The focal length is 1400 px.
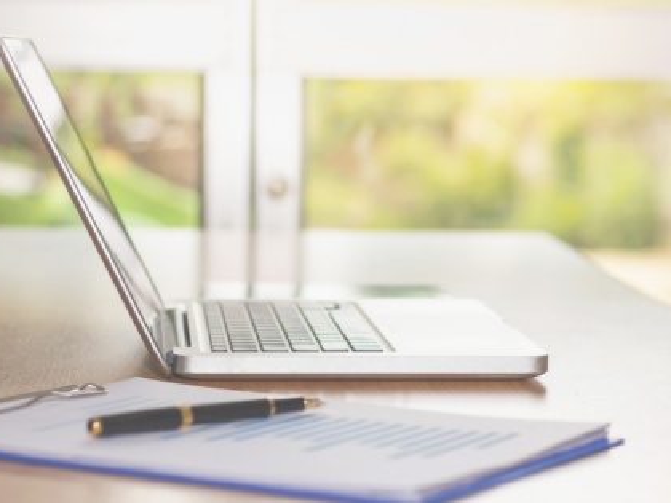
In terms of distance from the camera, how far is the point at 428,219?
2979 millimetres

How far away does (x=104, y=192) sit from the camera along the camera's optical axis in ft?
4.41

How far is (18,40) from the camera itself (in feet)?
3.69

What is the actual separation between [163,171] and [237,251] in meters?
0.77

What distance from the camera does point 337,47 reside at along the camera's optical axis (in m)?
2.77

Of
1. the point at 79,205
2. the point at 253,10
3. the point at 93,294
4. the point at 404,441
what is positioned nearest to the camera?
the point at 404,441

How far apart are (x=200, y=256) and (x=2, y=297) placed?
581mm

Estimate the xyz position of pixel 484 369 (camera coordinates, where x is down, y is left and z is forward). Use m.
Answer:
(0.08, -0.10, 0.97)

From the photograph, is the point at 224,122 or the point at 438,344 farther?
the point at 224,122

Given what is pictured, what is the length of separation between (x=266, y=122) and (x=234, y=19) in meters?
0.21

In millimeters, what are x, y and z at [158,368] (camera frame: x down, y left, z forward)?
(83, 125, 996)

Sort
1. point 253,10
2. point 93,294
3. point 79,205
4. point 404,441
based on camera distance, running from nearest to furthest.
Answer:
1. point 404,441
2. point 79,205
3. point 93,294
4. point 253,10

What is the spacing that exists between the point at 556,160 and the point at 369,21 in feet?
1.69

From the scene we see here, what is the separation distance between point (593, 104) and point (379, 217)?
1.67ft

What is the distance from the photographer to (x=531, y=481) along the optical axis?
68 cm

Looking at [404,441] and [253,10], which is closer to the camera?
[404,441]

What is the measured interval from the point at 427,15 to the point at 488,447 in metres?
2.14

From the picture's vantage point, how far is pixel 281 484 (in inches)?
25.4

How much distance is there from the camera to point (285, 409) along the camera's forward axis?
80cm

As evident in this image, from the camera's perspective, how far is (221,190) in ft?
9.25

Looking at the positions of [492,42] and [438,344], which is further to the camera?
[492,42]

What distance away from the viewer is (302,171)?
2854 mm

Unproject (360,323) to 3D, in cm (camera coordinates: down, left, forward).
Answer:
(6, -2, 116)
